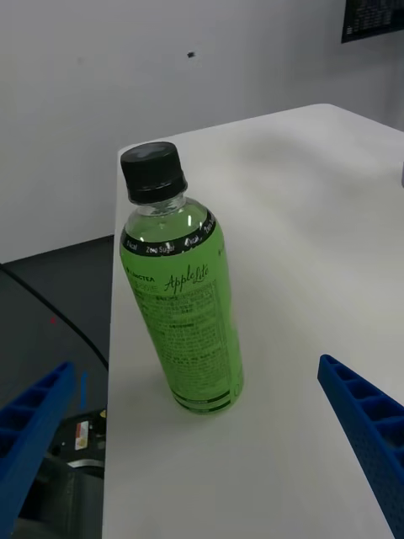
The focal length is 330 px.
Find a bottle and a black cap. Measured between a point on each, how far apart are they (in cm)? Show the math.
Bottle: at (176, 263), depth ≈ 17.3 cm
Black cap: at (149, 173), depth ≈ 15.8 cm
Gap across the image ≈ 4.4 cm
Depth gap = 17.3 - 15.8 = 1.5 cm
Total distance = √(gap across the image² + depth gap²) = √(4.4² + 1.5²) = 4.6 cm
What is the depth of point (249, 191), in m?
0.57
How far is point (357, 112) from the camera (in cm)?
183.8
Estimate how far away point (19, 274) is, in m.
1.80
